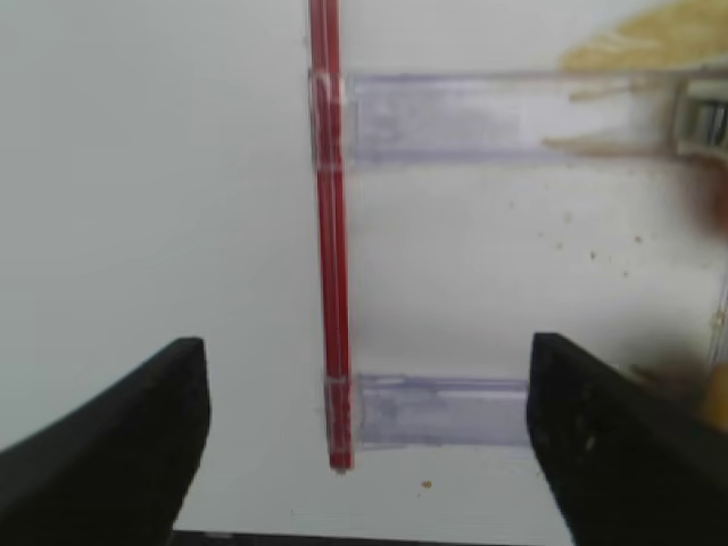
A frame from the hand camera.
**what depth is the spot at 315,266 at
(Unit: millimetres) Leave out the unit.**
239

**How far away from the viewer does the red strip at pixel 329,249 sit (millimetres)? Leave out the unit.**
235

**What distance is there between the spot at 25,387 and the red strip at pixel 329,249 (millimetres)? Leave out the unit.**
167

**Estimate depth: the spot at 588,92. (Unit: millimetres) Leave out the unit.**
207

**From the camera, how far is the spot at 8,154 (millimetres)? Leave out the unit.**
230

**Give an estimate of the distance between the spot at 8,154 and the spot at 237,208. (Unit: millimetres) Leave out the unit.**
96

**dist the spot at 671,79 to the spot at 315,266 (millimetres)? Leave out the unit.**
153

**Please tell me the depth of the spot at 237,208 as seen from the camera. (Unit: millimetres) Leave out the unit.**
232

